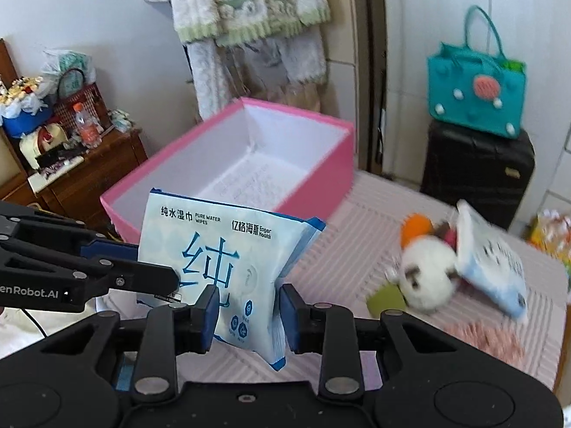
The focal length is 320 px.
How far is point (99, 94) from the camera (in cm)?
119.2
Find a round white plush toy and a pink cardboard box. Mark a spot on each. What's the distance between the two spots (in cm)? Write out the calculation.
Round white plush toy: pixel (428, 280), depth ≈ 28.0 cm
Pink cardboard box: pixel (263, 155), depth ≈ 56.1 cm
Gap across the image ≈ 23.1 cm
Depth gap = 56.1 - 28.0 = 28.1 cm
Distance = sqrt(gap across the image^2 + depth gap^2) = sqrt(23.1^2 + 28.1^2) = 36.4 cm
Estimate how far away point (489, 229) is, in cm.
30.8
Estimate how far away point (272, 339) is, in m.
0.137
